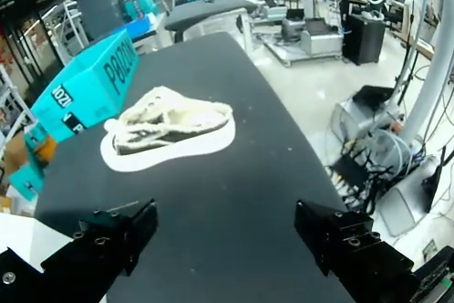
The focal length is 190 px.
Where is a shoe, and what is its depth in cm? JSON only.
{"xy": [170, 125], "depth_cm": 26.7}
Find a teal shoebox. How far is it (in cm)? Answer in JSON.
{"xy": [87, 94], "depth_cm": 39.5}
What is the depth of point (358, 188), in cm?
78.9
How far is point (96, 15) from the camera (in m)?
1.193
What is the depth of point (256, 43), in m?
2.336
